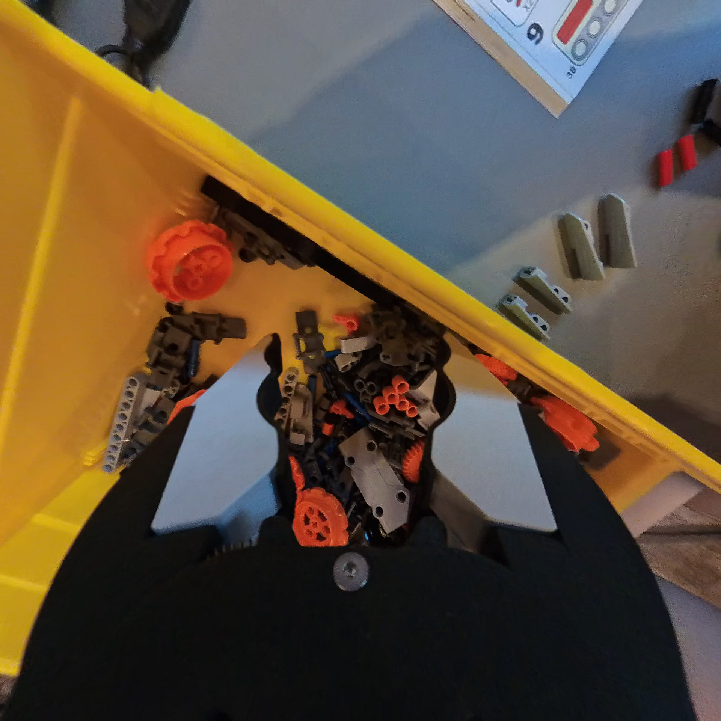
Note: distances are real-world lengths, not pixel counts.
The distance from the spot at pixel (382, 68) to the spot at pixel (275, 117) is 5 centimeters.
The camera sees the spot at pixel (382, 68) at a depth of 13 centimeters.
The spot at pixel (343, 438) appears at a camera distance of 20 centimeters.
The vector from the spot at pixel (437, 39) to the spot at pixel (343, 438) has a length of 20 centimeters.
